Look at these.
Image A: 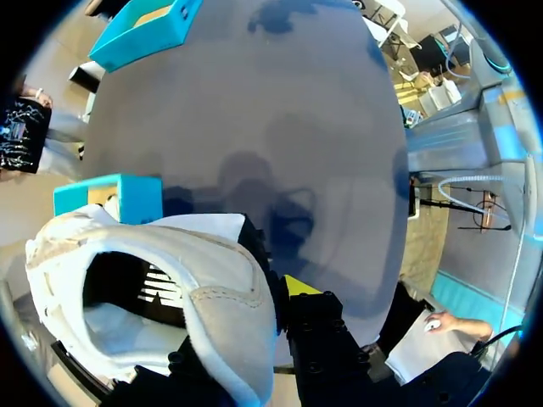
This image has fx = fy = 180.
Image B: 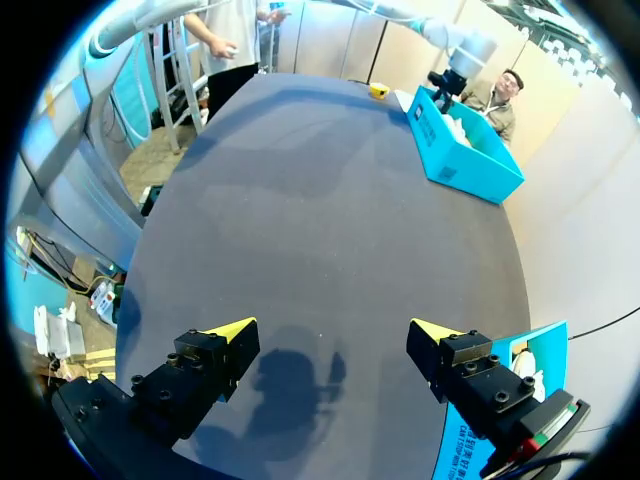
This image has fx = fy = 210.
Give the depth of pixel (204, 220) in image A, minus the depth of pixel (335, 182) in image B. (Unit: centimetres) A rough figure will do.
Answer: -32 cm.
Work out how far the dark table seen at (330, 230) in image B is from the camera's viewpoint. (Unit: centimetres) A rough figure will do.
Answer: 38 cm.
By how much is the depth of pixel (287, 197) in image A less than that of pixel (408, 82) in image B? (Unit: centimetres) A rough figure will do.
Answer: 113 cm.
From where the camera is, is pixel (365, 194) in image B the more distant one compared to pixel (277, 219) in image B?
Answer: Yes.
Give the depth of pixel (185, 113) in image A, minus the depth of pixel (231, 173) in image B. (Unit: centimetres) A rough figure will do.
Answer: -7 cm.
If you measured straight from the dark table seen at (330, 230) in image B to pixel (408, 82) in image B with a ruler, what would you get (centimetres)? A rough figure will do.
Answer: 205 cm.
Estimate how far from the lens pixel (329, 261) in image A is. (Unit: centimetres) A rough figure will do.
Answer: 39 cm.
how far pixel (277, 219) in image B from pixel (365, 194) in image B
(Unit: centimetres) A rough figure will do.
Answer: 19 cm.
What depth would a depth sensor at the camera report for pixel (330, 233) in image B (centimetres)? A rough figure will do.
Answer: 38 cm.
